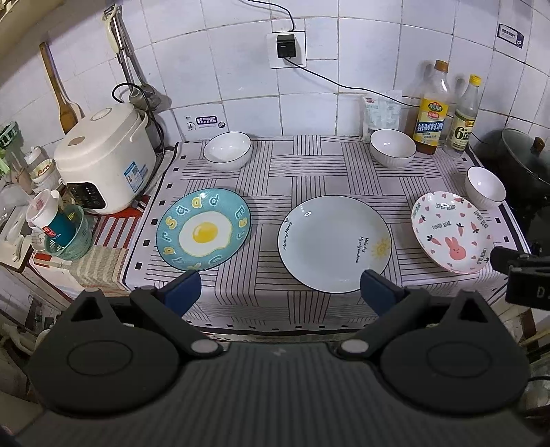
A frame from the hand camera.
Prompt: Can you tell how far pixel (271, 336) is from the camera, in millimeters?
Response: 591

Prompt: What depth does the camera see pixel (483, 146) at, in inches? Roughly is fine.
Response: 25

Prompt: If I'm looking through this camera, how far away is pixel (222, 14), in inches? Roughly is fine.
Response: 17

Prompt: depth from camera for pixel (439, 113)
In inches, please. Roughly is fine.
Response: 20

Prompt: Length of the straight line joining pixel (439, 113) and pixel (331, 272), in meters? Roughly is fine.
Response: 0.47

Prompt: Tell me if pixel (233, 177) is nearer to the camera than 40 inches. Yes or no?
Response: yes

